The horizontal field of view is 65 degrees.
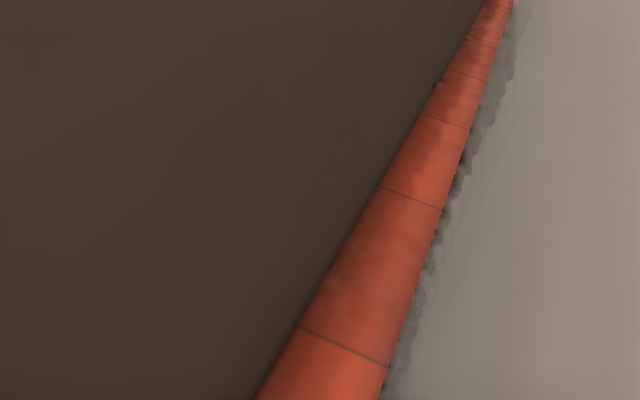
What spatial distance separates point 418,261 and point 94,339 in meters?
0.509

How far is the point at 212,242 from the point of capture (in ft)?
0.687

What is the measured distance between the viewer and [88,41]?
0.103 meters

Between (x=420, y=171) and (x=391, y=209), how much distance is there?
0.426ft

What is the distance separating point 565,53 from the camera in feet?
0.558

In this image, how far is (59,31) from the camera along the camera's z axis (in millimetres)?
95

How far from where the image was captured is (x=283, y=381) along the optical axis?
1.483ft

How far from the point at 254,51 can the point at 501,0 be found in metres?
2.089

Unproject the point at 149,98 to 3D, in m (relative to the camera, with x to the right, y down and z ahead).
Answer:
(-0.044, -0.026, 0.130)

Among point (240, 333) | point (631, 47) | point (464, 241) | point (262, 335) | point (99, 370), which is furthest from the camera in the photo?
point (262, 335)

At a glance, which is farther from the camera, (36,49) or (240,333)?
(240,333)

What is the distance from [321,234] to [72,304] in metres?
0.324

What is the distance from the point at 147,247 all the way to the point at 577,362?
130mm

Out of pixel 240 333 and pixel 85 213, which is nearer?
pixel 85 213

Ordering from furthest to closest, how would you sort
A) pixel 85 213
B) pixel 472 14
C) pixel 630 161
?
pixel 472 14 > pixel 85 213 > pixel 630 161

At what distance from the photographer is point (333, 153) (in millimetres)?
368

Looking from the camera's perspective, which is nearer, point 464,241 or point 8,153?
point 8,153

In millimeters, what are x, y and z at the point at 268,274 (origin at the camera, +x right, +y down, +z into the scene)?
(-33, 48, 321)

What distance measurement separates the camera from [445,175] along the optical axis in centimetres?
80.2

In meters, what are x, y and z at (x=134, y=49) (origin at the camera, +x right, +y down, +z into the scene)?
(-0.044, -0.035, 0.117)

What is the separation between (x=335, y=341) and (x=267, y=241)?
24.5cm

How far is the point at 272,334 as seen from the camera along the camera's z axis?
0.410 meters

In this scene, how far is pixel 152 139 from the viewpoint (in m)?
0.138
